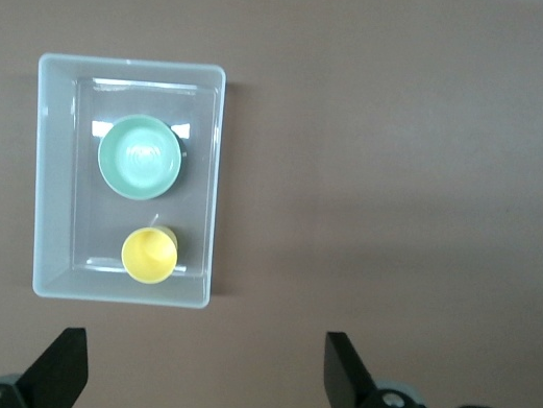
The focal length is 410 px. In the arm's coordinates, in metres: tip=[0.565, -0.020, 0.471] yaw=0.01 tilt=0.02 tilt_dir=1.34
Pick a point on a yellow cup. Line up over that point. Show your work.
Yellow cup: pixel (149, 254)
Spot straight below the gripper: (224, 221)
Offset right in the picture ≈ -0.111 m
Offset up in the picture ≈ -0.042 m
Picture right, in the arm's axes = (cos(yaw), sin(yaw)) = (cos(0.01), sin(0.01)) = (1.000, 0.010)
Picture up, in the arm's axes = (-sin(yaw), cos(yaw)) = (-0.010, 1.000)
Move = offset right * picture right + offset up * picture up = -0.111 * (1.000, 0.010) + (-0.042) * (-0.010, 1.000) = (-0.111, -0.043) m
Target = tip + move = (0.565, -0.020) + (-0.111, -0.043) = (0.454, -0.063) m
Length of the move = sqrt((-0.111)^2 + (-0.043)^2) = 0.119 m
Lined up to begin with (within 0.02 m)? 0.119 >= 0.02, so no
